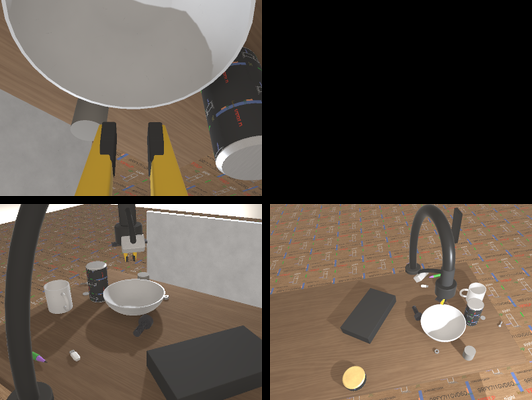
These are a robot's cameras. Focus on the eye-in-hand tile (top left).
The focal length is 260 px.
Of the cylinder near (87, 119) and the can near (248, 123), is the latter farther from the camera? no
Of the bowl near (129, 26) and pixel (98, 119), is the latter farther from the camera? yes
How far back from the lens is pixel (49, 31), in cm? 24.3 cm
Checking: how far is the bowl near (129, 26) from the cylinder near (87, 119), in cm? 11.8 cm
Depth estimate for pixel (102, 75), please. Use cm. 27.8 cm
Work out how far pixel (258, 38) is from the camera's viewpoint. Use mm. 267 mm
